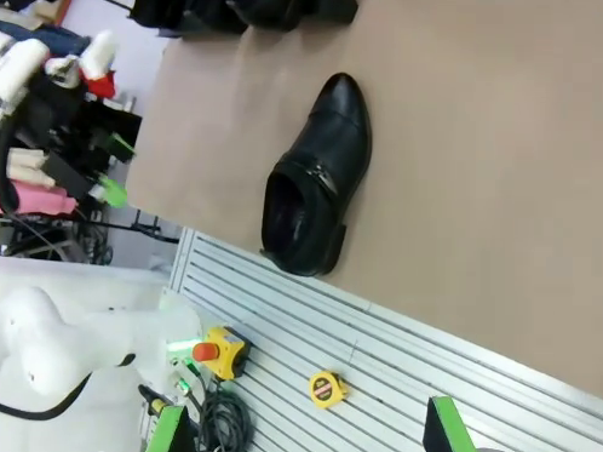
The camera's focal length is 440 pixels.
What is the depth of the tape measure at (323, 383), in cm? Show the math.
Real size ~ 5.8 cm
Edge pixels: (318, 372), (334, 404)
Apparent size = sqrt((334 - 318)**2 + (404 - 372)**2) = 36 px
Distance from the camera = focal length * real size / apparent size = 440 * 5.8 / 36 = 70.9 cm
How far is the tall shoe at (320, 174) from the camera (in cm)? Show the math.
Real size ~ 10.0 cm
Edge pixels: (280, 161), (357, 186)
Apparent size = sqrt((357 - 280)**2 + (186 - 161)**2) = 81 px
Distance from the camera = focal length * real size / apparent size = 440 * 10.0 / 81 = 54.3 cm
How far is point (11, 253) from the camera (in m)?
3.059
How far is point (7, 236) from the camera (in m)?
3.097
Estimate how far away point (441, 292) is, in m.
0.480
